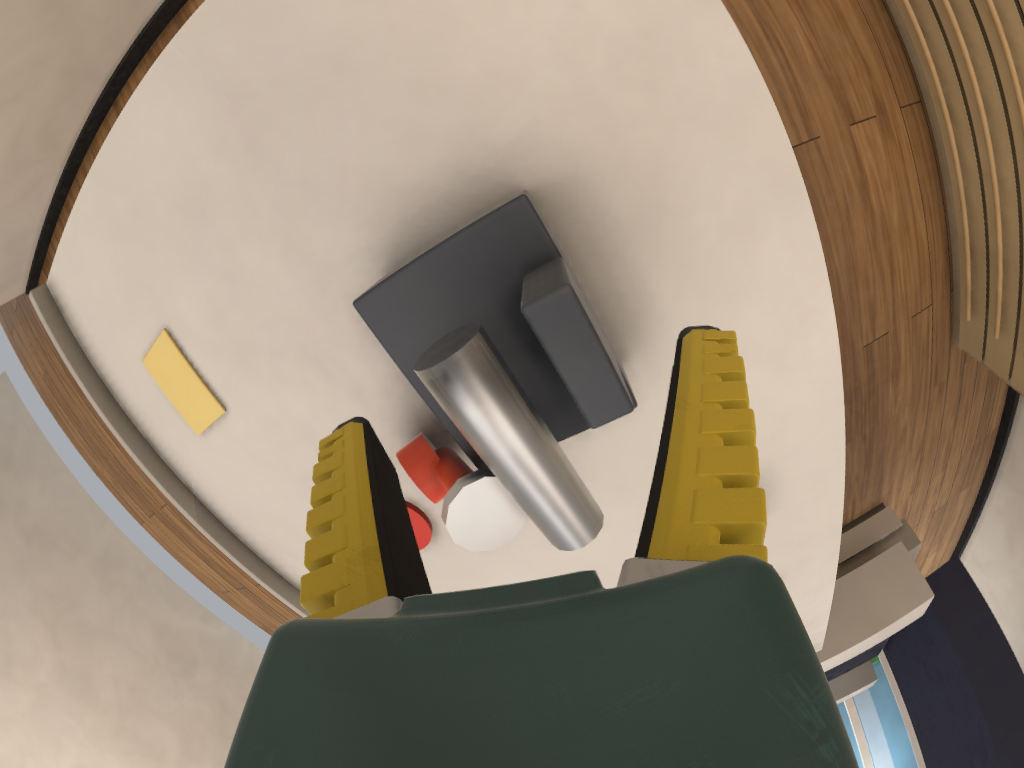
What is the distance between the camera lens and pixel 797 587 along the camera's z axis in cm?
39.1

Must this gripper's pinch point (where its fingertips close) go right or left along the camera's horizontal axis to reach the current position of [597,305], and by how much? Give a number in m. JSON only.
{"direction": "right", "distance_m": 0.046}

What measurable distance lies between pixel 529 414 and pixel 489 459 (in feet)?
0.078

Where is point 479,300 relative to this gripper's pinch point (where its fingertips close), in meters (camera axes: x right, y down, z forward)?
(-0.020, -0.047, 0.050)

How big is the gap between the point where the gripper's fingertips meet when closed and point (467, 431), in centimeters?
2.7

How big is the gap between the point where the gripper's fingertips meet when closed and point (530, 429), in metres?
0.019

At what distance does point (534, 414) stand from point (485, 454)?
0.025 metres

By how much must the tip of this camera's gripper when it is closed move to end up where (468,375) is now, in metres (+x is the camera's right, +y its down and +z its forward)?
(-0.019, -0.012, 0.001)

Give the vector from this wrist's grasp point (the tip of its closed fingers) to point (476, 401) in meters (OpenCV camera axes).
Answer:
(-0.017, -0.003, 0.004)

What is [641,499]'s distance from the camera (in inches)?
12.31

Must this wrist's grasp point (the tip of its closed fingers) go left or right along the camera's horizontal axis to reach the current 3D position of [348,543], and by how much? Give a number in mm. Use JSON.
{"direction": "left", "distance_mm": 41}

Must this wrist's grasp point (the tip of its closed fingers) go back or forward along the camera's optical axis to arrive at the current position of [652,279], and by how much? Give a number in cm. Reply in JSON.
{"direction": "forward", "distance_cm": 8.7}

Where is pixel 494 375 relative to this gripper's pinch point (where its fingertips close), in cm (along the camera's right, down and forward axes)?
(-1.1, -1.2, 0.6)

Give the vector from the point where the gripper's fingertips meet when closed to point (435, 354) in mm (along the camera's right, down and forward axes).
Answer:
(-32, -19, 9)

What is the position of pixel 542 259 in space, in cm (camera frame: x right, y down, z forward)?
(1.4, -5.6, 17.9)

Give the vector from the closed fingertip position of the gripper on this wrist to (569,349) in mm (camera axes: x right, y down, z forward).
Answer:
(16, -21, 9)

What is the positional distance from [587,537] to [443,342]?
108 mm

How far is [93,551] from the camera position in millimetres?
1761

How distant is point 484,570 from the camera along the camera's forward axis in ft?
1.206

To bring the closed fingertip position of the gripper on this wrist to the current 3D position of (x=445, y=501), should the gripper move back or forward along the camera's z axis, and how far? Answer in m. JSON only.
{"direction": "forward", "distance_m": 0.053}
